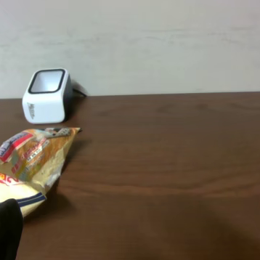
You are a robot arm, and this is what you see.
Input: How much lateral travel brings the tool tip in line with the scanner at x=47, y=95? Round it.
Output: 19 cm left
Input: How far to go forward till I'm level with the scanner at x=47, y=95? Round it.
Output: approx. 40 cm
